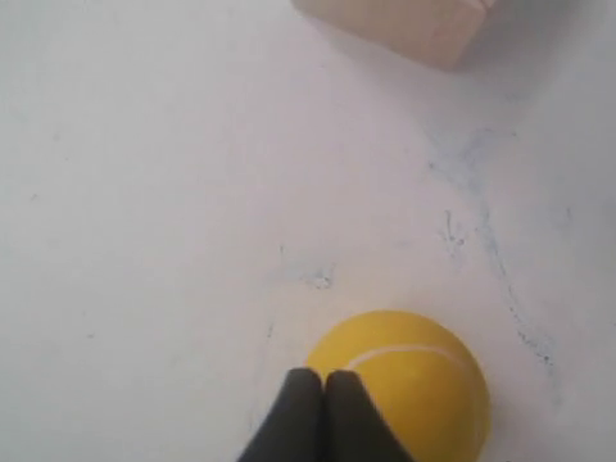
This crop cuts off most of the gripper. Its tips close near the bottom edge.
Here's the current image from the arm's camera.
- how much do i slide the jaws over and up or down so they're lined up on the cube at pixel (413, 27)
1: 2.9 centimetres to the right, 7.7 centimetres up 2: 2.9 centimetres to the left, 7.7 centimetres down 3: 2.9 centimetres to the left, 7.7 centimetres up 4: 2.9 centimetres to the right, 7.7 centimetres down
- 1: 2.9 centimetres to the right, 7.7 centimetres up
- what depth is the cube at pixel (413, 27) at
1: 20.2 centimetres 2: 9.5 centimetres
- 1: 20.2 centimetres
